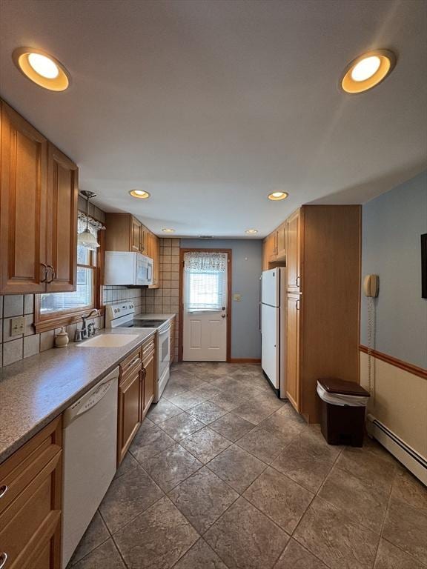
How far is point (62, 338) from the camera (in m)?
1.823
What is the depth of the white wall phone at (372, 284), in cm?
209.0
